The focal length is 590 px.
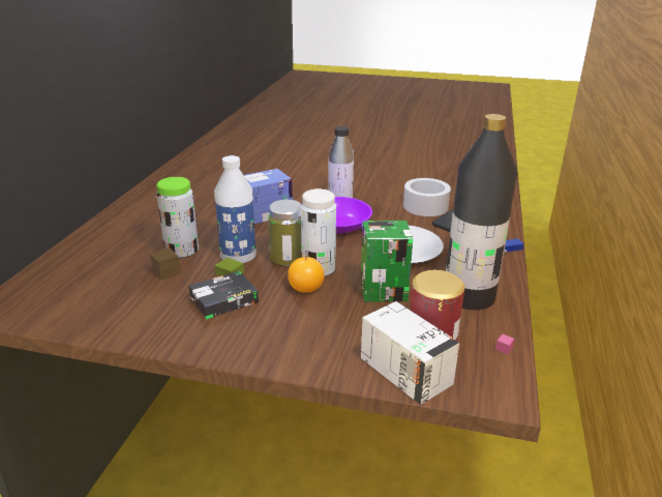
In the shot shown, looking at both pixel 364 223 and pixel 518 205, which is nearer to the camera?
pixel 364 223

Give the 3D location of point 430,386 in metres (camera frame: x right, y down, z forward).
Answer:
(0.132, 0.182, 0.784)

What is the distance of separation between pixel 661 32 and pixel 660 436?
0.871m

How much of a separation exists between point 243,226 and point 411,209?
0.403 m

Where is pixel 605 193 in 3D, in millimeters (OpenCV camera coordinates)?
(761, -153, 1644)

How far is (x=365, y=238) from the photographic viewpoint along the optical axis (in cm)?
95.7

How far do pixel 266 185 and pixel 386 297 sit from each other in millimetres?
383

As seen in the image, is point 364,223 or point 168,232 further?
point 168,232

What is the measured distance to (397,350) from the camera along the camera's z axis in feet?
2.592

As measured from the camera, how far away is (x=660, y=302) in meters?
1.115

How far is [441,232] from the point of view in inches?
48.02

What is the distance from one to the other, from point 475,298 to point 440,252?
0.553 feet

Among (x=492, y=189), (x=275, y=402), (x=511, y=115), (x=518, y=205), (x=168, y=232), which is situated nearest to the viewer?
(x=492, y=189)

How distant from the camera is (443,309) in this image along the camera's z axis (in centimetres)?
82.6

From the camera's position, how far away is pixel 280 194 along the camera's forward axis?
4.088 ft

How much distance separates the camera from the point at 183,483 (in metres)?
1.406

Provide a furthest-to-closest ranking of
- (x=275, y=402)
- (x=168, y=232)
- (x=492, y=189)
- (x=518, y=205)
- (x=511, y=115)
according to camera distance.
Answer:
(x=511, y=115)
(x=275, y=402)
(x=518, y=205)
(x=168, y=232)
(x=492, y=189)

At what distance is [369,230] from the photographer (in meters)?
0.962

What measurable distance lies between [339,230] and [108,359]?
49.4 centimetres

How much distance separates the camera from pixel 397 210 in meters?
1.308

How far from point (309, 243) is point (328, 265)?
55mm

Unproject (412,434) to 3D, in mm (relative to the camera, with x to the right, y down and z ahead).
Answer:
(211, 483, 1546)
